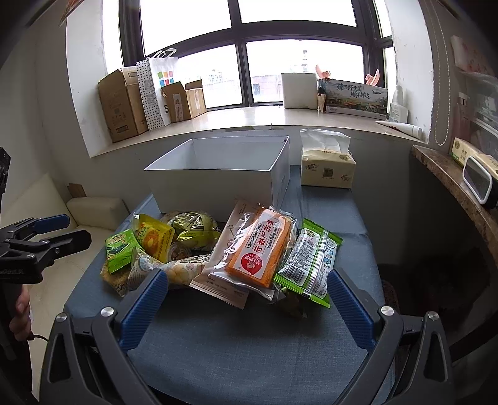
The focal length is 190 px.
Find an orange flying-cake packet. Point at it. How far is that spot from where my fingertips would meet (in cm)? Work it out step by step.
Where the fingertips would meet: at (247, 268), depth ~ 12.9 cm
Orange flying-cake packet: at (255, 260), depth ~ 23.3 cm
Ahead = object depth - fingertip depth = 23.3 - 12.9 = 10.4 cm
Right of the fingertips ~ 1.1 cm
Down from the fingertips ~ 2.0 cm
Total distance = sqrt(ahead**2 + right**2 + down**2) = sqrt(10.4**2 + 1.1**2 + 2.0**2) = 10.6 cm
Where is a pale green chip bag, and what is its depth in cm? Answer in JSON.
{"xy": [303, 273], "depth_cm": 22.2}
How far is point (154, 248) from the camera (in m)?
0.309
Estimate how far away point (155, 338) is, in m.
0.209
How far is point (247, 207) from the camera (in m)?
0.314
